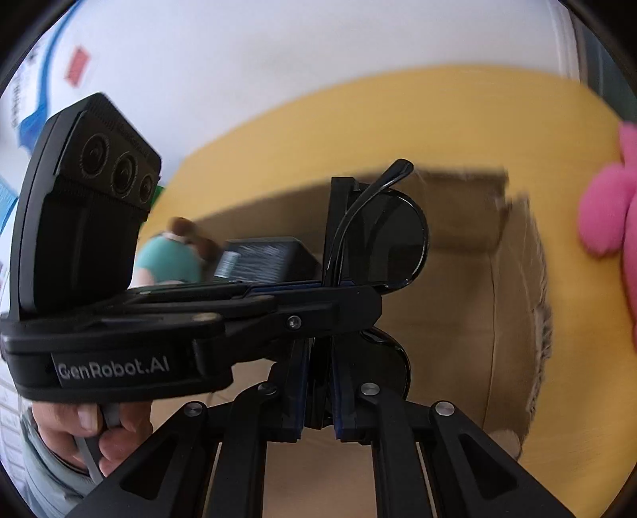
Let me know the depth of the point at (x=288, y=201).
19.6 cm
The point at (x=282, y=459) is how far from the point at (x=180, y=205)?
62.4 cm
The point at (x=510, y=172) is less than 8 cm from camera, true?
no
